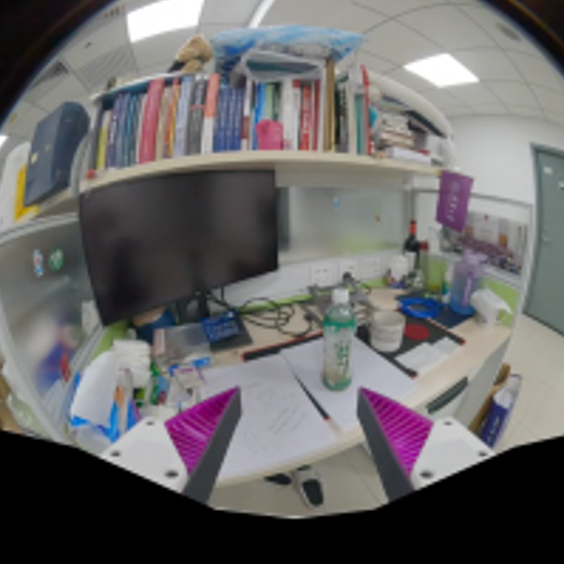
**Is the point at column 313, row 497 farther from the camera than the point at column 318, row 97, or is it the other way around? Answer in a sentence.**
I think the point at column 313, row 497.

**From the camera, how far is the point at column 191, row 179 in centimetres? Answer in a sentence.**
The camera is 55.6cm from the point at column 191, row 179.

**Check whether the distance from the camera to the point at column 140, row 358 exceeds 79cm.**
no

